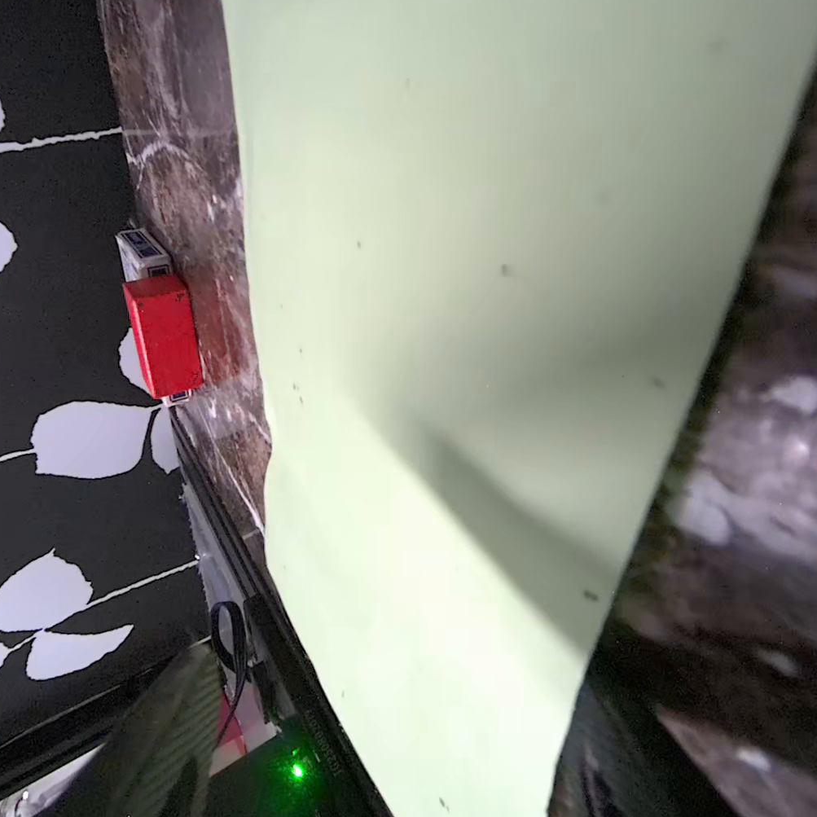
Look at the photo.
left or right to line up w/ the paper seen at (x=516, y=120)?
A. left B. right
B

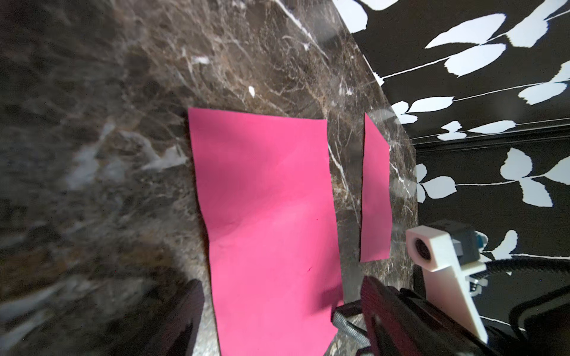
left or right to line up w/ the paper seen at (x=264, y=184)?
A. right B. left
B

